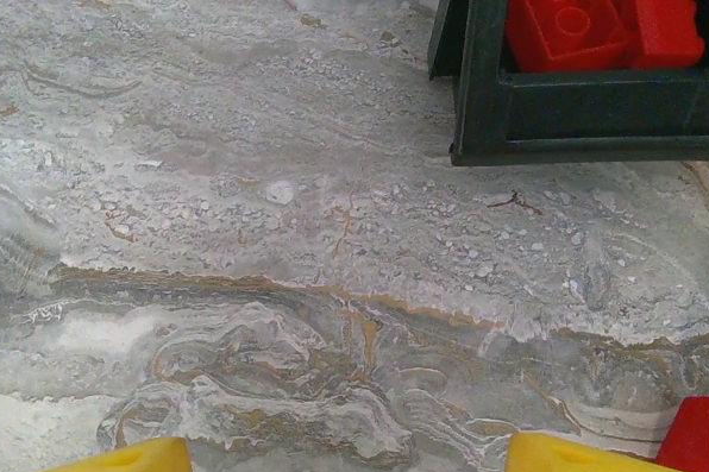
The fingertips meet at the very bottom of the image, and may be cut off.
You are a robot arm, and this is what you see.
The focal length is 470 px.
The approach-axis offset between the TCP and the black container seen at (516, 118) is 3 inches.
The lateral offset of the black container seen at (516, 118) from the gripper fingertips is 2 inches to the right.
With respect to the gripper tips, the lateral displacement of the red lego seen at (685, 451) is 4 inches to the right.
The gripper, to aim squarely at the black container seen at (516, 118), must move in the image up.
